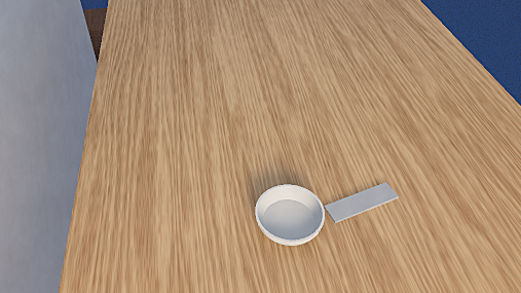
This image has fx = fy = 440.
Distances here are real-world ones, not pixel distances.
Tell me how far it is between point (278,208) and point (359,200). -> About 4.0 inches.
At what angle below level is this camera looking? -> About 45°.
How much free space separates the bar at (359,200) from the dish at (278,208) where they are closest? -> About 0.6 inches.
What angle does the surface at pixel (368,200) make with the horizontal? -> About 1°.
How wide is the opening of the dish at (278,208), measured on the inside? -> About 3.0 inches.
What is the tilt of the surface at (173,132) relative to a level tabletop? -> About 0°.
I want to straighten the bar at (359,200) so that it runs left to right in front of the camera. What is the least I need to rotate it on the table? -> About 25°.
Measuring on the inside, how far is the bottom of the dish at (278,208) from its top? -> About 0.7 inches.
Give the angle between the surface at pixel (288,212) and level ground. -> About 0°.
